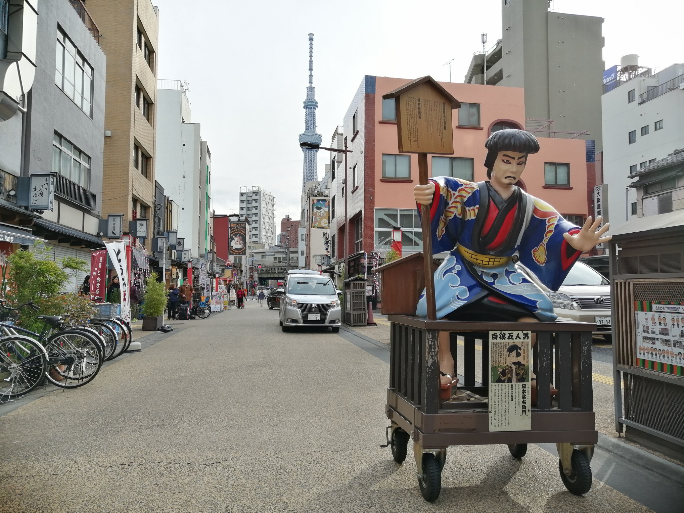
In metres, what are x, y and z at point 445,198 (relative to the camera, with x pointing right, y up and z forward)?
(0.72, 0.40, 3.62)

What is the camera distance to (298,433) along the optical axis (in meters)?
4.64

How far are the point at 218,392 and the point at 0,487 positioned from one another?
3319 millimetres

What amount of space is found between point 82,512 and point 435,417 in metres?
2.05

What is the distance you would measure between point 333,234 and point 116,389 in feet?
135

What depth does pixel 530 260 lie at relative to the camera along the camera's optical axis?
3.85 metres

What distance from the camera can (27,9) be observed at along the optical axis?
379 inches

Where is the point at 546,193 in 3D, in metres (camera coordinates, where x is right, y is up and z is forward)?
(12.73, 3.90, 32.49)

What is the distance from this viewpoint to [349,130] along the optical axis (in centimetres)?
3760

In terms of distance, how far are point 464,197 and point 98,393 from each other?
5437 millimetres

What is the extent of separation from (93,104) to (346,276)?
12786mm

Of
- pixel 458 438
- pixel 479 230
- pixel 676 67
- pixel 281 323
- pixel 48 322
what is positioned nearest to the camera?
pixel 458 438

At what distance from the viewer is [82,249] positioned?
18.7m

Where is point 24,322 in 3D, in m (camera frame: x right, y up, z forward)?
(-4.52, -0.93, 7.43)

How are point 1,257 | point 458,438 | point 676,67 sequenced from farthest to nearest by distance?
point 676,67
point 1,257
point 458,438

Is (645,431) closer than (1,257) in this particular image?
Yes

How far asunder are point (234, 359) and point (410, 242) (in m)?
22.2

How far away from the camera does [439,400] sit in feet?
9.83

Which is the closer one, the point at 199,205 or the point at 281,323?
the point at 281,323

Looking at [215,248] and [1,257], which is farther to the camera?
[215,248]

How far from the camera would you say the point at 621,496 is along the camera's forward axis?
320cm

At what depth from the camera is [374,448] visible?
13.8ft

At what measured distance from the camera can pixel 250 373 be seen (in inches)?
317
